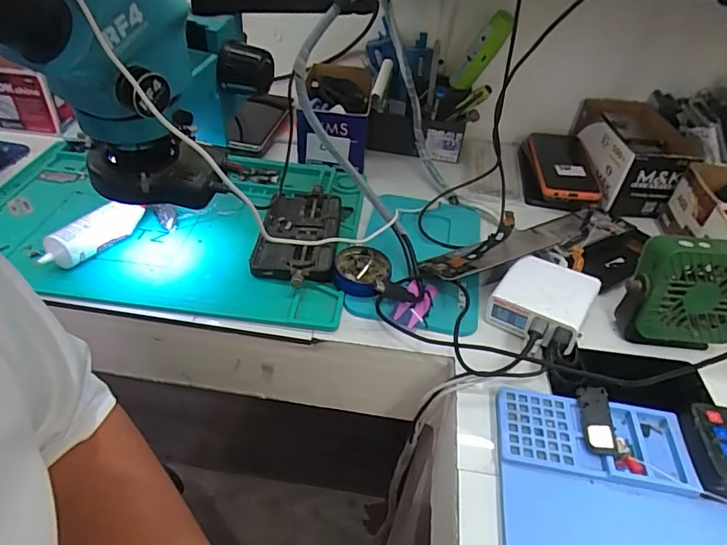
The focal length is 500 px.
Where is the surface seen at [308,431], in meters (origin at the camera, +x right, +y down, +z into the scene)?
(-0.134, 0.389, 1.214)

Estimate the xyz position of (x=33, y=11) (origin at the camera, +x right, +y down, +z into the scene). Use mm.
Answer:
(-205, -162, 308)

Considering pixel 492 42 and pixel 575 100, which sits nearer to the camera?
pixel 492 42

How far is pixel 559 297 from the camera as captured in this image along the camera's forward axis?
0.482m

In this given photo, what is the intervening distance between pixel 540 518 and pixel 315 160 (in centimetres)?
49.1

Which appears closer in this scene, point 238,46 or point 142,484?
point 142,484

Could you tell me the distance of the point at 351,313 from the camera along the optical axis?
499 mm

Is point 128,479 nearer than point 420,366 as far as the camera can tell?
Yes

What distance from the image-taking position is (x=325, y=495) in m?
1.098

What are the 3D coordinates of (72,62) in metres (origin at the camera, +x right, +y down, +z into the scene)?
(-0.193, -0.139, 0.330)

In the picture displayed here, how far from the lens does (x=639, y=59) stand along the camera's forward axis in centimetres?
77.1

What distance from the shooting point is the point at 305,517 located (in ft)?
3.526

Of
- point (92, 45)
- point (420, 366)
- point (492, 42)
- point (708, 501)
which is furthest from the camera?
point (492, 42)

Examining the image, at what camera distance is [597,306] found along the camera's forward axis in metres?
0.533

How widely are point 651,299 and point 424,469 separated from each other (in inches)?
11.65

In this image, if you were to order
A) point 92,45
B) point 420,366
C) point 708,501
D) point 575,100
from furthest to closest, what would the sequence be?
point 575,100
point 420,366
point 708,501
point 92,45

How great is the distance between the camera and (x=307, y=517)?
3.524ft

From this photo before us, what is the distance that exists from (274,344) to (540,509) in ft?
0.879

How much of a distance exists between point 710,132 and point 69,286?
29.92 inches

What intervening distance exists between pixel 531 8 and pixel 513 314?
327 mm

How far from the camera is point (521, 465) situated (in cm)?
38.3

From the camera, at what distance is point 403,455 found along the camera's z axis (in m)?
0.542

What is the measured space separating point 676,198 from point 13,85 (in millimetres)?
905
